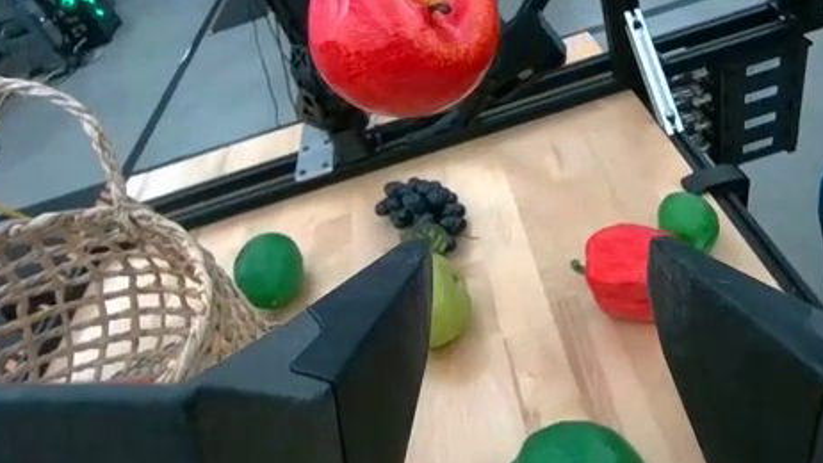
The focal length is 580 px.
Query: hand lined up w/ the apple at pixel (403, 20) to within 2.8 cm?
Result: no
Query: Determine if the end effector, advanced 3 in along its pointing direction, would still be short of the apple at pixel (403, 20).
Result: yes
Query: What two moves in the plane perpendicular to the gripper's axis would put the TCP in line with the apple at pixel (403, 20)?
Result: left 4.5 cm, up 3.3 cm
